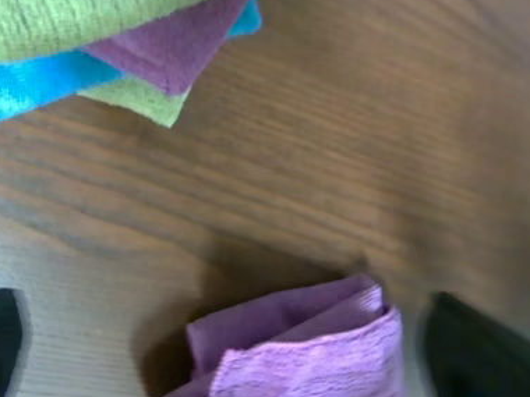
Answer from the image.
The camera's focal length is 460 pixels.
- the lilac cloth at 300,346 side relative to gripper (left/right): Right
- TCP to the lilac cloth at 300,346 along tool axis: 9.2cm
